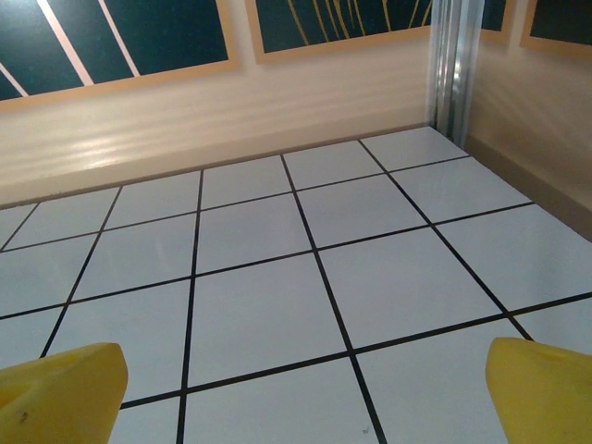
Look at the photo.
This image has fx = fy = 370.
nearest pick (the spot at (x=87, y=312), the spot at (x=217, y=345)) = the spot at (x=217, y=345)
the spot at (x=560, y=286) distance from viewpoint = 0.236 m
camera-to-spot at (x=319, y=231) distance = 0.318 m
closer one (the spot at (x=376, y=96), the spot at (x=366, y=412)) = the spot at (x=366, y=412)
